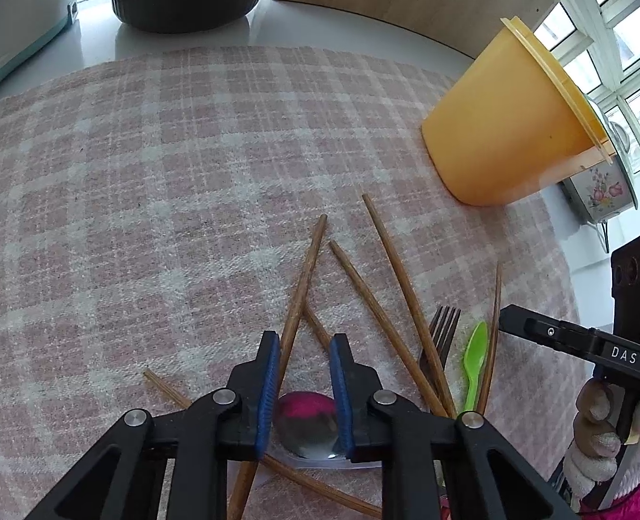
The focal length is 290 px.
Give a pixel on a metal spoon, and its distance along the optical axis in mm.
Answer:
[307,425], 124 mm

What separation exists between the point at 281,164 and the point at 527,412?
0.30 meters

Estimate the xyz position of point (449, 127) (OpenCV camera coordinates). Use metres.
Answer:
(0.104, -0.106, 0.200)

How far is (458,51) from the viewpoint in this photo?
40.8cm

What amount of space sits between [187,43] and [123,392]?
0.26 m

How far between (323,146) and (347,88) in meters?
0.08

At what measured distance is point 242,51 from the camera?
0.628ft

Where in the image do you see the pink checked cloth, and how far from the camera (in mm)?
(135, 196), 131 mm

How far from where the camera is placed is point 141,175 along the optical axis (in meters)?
0.14

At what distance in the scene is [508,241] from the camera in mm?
245

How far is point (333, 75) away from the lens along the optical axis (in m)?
0.22

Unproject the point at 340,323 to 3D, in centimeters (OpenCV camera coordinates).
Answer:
(1.1, 3.4, 15.5)

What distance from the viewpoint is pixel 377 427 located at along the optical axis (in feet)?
0.22

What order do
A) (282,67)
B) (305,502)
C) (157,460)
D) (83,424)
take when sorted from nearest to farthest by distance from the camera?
(157,460), (83,424), (305,502), (282,67)

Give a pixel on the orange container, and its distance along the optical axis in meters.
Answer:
(505, 129), 0.154 meters

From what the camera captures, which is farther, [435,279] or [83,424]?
[435,279]

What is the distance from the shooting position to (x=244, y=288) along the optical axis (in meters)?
0.14

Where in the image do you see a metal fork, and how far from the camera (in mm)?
(442, 328), 172 mm

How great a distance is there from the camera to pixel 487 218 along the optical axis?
0.24 metres

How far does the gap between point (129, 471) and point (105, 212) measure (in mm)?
130

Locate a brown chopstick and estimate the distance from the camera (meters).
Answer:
[303,280], 0.152 meters

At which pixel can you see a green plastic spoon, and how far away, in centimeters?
(474,361), 17.4 centimeters

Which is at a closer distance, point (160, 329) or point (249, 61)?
point (160, 329)
